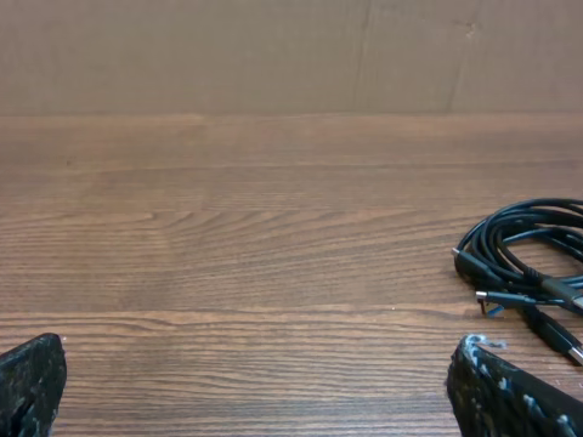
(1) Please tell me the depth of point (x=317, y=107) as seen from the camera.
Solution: 59 cm.
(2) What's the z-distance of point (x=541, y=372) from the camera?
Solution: 26 cm.
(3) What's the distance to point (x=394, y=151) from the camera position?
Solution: 50 cm.
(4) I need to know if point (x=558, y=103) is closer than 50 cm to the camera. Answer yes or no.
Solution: No.
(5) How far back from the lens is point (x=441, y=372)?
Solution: 25 cm.
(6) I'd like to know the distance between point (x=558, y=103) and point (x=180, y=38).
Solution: 57 cm.
